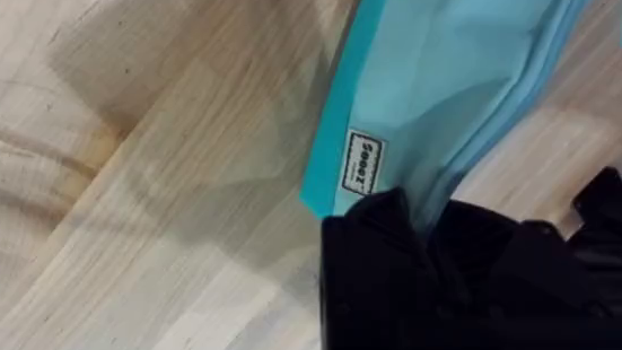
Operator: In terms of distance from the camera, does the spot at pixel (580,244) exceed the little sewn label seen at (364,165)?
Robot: Yes
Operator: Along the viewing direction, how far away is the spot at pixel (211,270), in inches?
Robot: 10.1 in
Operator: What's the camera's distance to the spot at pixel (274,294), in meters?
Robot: 0.282 m
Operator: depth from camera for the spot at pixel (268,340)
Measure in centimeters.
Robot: 29.8 cm
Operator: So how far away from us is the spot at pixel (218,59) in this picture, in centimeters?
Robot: 20.5 cm
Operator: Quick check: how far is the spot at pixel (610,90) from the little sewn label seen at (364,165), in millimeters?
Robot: 239 mm
